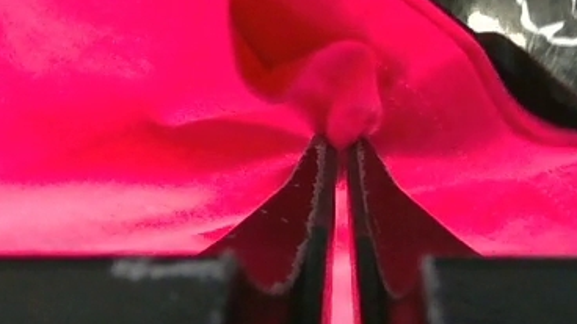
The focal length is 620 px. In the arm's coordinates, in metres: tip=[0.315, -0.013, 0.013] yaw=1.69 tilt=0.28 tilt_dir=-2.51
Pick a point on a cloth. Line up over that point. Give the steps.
Cloth: pixel (345, 94)
Spot straight below the gripper: (340, 152)
Error right in the image ≈ 0.001 m
Error up in the image ≈ 0.018 m
Image right, in the arm's axes = (cos(yaw), sin(yaw)) = (cos(1.69), sin(1.69)) = (-0.119, 0.993)
Image up, in the arm's axes = (-sin(yaw), cos(yaw)) = (-0.993, -0.119)
Move = error right × image right + error up × image up = 0.001 × (-0.119, 0.993) + 0.018 × (-0.993, -0.119) = (-0.018, -0.001) m
New position = tip + move = (0.315, -0.013) + (-0.018, -0.001) = (0.297, -0.014) m
Length of the move = √((-0.018)² + (-0.001)²) = 0.018 m
Lined up before moving (within 0.02 m)? 0.018 < 0.02, so yes
